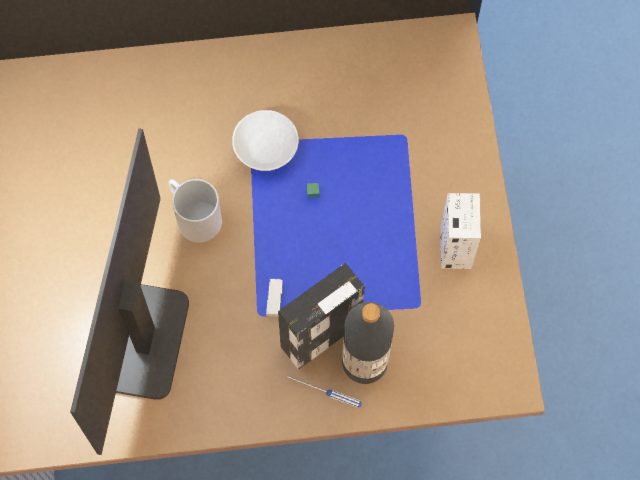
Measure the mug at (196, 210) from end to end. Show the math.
Real span ≈ 12.5 cm
Endpoints: (191, 179), (202, 241)
Apparent span = sqrt((202 - 191)^2 + (241 - 179)^2) = 63 px
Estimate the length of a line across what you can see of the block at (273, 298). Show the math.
Real span ≈ 7.4 cm
Endpoints: (272, 316), (276, 279)
Apparent span = sqrt((276 - 272)^2 + (316 - 279)^2) = 37 px
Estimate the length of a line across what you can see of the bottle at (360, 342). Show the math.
Real span ≈ 8.5 cm
Endpoints: (343, 341), (390, 344)
Apparent span = sqrt((390 - 343)^2 + (344 - 341)^2) = 47 px
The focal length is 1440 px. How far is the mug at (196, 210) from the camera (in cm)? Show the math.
Distance from the camera = focal length * real span / apparent span = 1440 * 12.5 / 63 = 285.7 cm
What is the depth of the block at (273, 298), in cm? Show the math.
Distance from the camera = focal length * real span / apparent span = 1440 * 7.4 / 37 = 288.0 cm
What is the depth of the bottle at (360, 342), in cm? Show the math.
Distance from the camera = focal length * real span / apparent span = 1440 * 8.5 / 47 = 260.4 cm
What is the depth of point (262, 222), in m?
2.869
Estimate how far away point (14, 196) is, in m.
2.887
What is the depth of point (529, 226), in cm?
378.1
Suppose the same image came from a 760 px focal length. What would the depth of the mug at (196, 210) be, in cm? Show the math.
Distance from the camera = focal length * real span / apparent span = 760 * 12.5 / 63 = 150.8 cm
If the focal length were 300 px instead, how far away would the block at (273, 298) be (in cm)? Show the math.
Distance from the camera = focal length * real span / apparent span = 300 * 7.4 / 37 = 60.0 cm
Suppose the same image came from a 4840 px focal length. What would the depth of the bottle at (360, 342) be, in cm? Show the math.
Distance from the camera = focal length * real span / apparent span = 4840 * 8.5 / 47 = 875.3 cm
